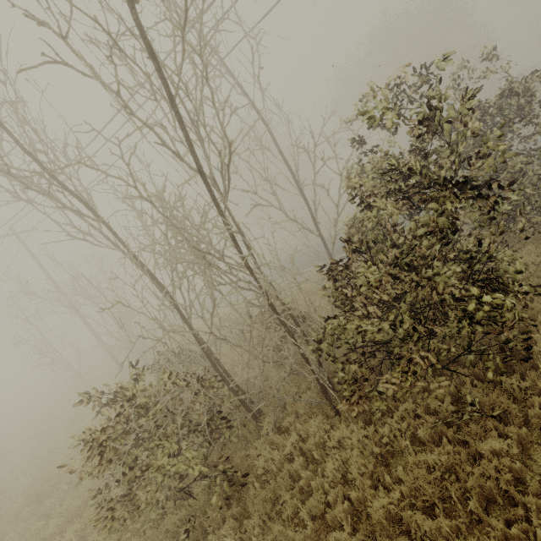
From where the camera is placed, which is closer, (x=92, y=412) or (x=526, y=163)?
(x=526, y=163)

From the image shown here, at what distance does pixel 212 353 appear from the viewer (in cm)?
768

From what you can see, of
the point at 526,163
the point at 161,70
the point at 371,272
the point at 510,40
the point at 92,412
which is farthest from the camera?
the point at 510,40

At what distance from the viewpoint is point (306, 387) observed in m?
7.86

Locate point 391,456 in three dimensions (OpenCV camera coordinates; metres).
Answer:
(2.31, 3.55, 5.15)

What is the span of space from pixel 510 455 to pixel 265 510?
13.7 ft

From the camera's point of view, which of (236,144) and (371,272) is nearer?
(371,272)

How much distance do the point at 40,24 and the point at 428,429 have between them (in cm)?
803

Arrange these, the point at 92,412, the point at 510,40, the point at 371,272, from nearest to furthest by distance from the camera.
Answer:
1. the point at 371,272
2. the point at 92,412
3. the point at 510,40

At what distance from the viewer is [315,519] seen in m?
4.89

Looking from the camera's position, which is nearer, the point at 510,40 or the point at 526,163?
the point at 526,163

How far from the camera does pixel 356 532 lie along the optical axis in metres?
4.41

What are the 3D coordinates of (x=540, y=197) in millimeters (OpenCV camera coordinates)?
(7410, -2006, 7422)

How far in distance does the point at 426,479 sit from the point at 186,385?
178 inches

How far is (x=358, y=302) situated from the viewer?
16.9ft

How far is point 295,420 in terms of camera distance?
275 inches

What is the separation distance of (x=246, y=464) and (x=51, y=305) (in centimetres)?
1678

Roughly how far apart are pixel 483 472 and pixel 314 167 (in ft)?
29.9

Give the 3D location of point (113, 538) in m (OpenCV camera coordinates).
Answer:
(-3.84, 6.56, 6.63)

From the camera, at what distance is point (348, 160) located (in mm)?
8789

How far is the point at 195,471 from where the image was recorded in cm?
499
